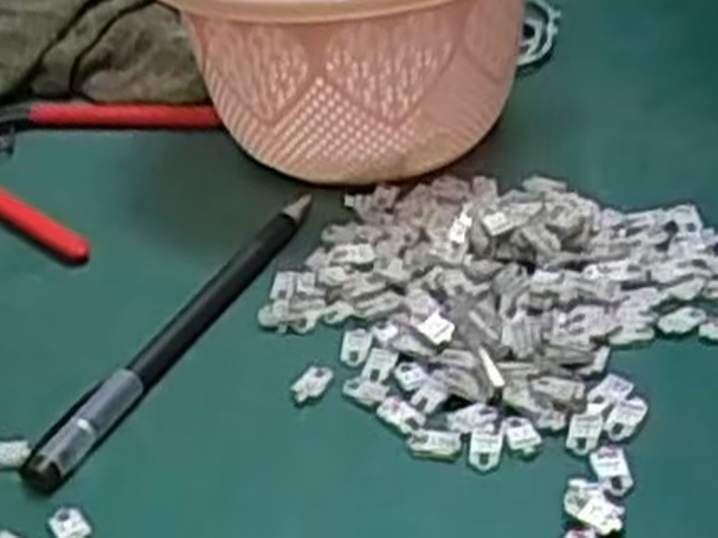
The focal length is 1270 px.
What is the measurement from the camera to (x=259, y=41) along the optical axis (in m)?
0.42

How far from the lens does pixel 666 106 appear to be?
51.0 centimetres

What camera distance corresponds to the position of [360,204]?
45.9 centimetres

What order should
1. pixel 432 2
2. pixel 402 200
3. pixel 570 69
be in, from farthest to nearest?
pixel 570 69 > pixel 402 200 > pixel 432 2

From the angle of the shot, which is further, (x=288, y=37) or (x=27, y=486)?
(x=288, y=37)

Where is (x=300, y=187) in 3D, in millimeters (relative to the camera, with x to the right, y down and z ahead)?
(-22, -30, 470)

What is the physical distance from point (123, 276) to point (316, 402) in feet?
0.35

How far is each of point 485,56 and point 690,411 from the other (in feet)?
0.50

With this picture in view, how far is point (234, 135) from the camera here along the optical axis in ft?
1.56

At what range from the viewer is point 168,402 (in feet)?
1.23

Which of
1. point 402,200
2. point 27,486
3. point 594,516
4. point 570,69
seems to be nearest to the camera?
point 594,516

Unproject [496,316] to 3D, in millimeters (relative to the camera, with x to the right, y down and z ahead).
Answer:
(41, 14, 379)

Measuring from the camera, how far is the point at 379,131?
0.44 meters

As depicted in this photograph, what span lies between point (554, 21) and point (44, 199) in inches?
9.65

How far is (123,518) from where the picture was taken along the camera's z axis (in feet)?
1.10

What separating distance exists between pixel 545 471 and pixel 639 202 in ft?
0.45

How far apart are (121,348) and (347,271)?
0.08 m

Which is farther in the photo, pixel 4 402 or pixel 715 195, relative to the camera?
pixel 715 195

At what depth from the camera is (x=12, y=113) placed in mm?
549

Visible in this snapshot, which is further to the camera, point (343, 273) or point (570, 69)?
point (570, 69)

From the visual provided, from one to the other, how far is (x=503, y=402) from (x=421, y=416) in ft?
0.08

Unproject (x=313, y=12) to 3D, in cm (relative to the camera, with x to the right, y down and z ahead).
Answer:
(-1.5, -8.2, 40.2)

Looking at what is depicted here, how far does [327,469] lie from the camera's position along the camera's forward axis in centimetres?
34.6
